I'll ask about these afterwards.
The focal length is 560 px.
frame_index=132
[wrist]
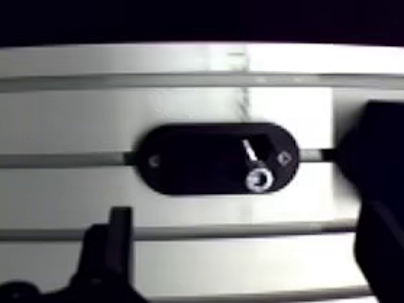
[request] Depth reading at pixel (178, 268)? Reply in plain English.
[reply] The range from the camera to pixel (178, 268) is 0.368 m.
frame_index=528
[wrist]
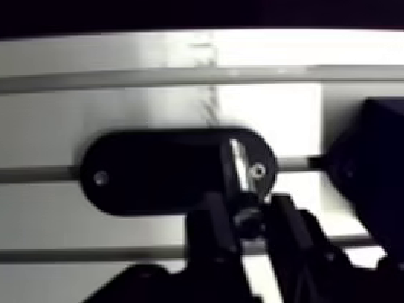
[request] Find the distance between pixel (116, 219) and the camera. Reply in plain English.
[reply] Seen from the camera, pixel (116, 219) lies at a depth of 0.304 m.
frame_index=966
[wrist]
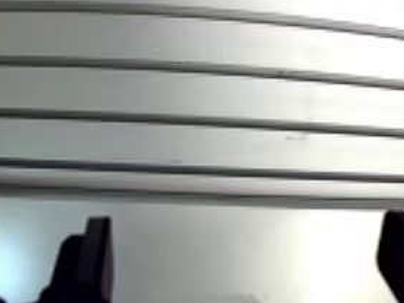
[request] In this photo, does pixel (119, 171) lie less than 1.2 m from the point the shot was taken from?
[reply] yes
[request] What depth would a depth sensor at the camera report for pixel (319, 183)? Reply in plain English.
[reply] The distance from the camera to pixel (319, 183) is 0.554 m.
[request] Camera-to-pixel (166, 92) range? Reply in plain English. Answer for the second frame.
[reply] Pixel (166, 92) lies at roughly 0.287 m from the camera.
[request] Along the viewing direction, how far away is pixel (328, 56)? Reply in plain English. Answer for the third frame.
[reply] From the lens, pixel (328, 56) is about 0.504 m away.
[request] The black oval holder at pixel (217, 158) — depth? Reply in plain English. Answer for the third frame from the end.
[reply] In camera coordinates, the black oval holder at pixel (217, 158) has a depth of 0.348 m.
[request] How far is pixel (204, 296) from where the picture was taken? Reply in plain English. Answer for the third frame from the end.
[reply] Pixel (204, 296) lies at roughly 0.378 m from the camera.
